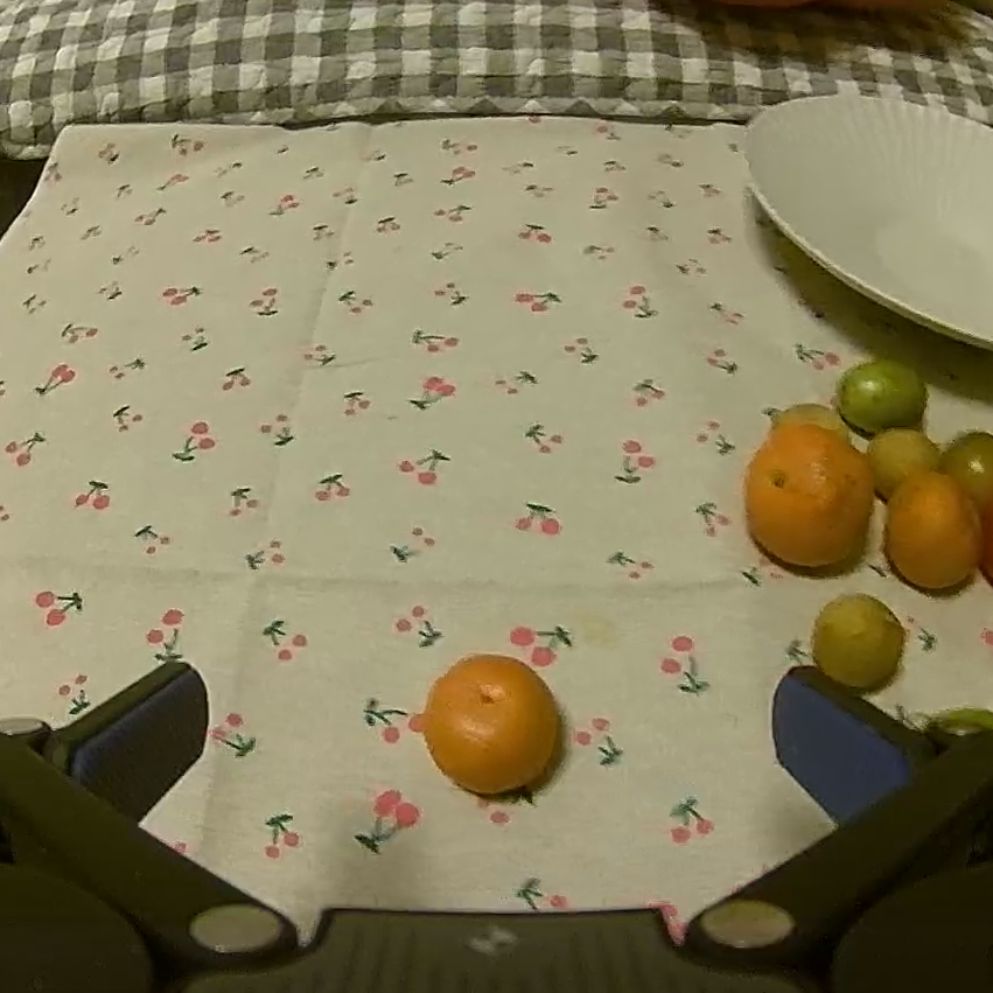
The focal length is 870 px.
Prompt: Teleop here, how wide is the lone orange so I can set the jaws? Roughly is fine. Don't use digits.
Response: four centimetres

Prompt: If I'm looking through this camera, how far away is the lone orange? Roughly is fine. Don't use digits.
Response: twenty-one centimetres

